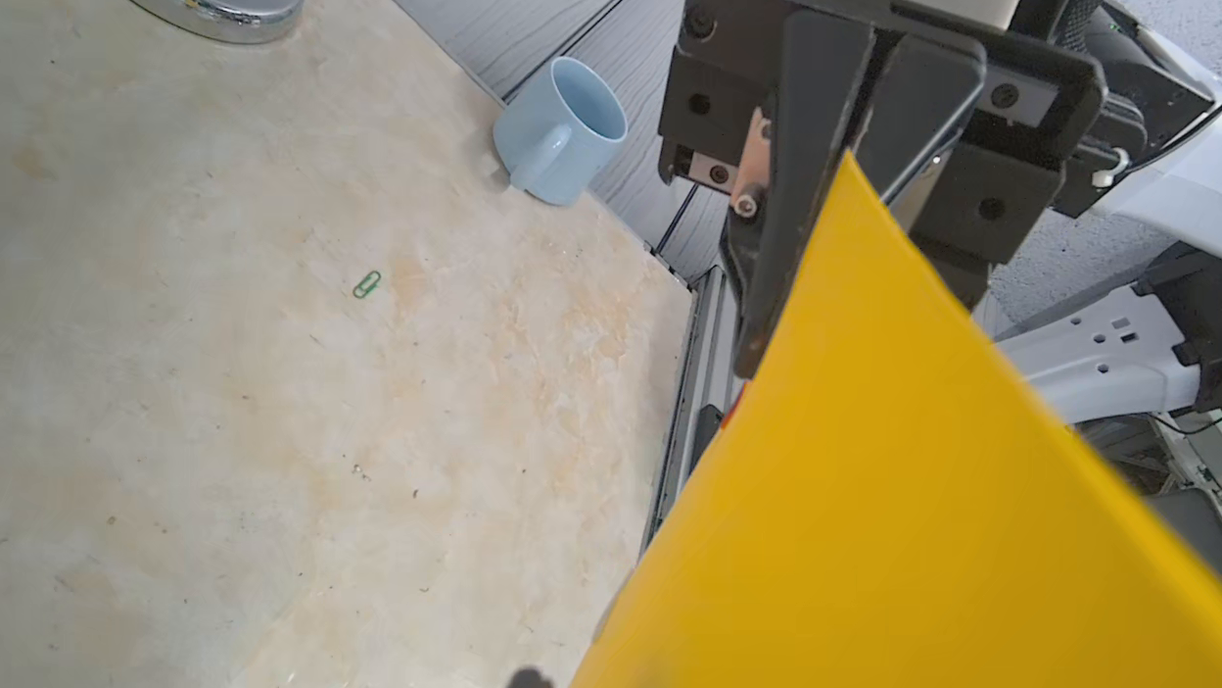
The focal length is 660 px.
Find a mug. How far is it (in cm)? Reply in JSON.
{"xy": [559, 132], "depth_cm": 55.5}
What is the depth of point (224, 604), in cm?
29.9
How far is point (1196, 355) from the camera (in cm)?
37.9
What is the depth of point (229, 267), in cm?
37.6
